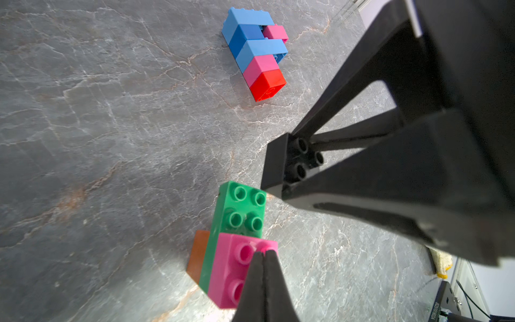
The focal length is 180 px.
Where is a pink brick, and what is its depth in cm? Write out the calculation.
Pixel: (261, 64)
Edge pixels: (243, 77), (274, 58)
Span in pixels = sqrt((274 - 243)^2 + (77 - 58)^2) = 36 px
True span: about 4.3 cm
Distance from the camera = focal length * true span / span in pixels = 180 * 4.3 / 36 = 21.5 cm
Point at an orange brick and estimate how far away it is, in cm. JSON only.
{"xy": [194, 270], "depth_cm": 13.2}
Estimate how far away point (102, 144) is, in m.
0.14
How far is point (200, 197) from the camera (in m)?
0.17
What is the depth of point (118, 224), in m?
0.13
